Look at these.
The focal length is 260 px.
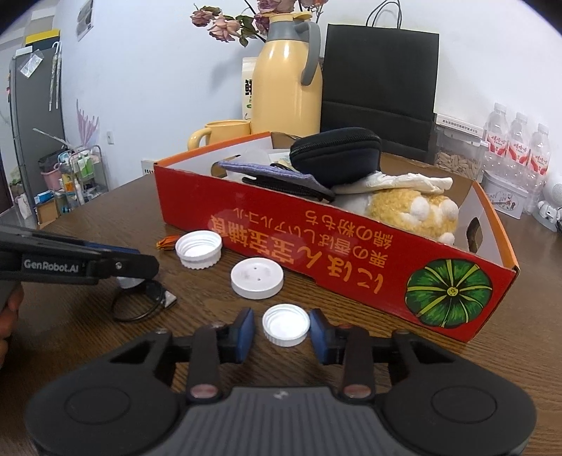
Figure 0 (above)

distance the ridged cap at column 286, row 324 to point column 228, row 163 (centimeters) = 15.4
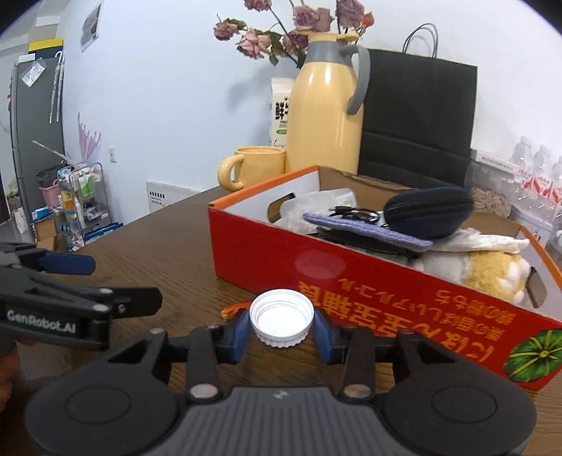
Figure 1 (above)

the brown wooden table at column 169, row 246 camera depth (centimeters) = 29.2
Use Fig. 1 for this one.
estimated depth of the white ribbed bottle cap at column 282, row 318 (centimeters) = 14.2
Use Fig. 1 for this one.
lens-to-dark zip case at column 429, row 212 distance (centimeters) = 15.0
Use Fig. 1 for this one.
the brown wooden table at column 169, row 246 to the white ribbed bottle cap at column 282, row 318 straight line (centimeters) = 20.7
